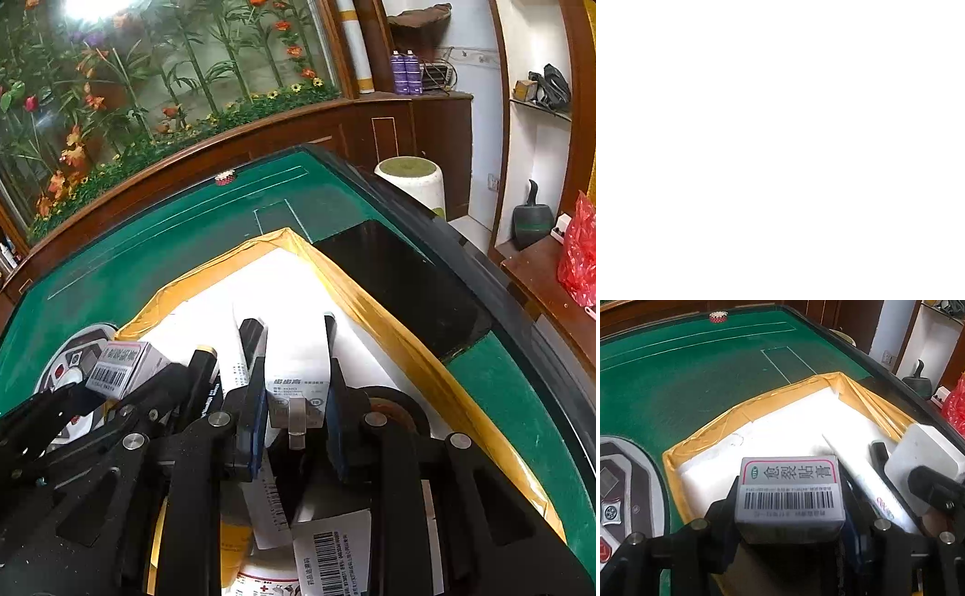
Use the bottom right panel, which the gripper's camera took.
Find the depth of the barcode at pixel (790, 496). 9.8 centimetres from the camera.
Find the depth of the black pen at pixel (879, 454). 19.6 centimetres from the camera.
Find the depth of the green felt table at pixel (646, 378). 27.4 centimetres from the camera.
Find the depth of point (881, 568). 6.1 centimetres from the camera.
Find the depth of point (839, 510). 9.5 centimetres from the camera.
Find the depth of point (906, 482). 13.7 centimetres from the camera.
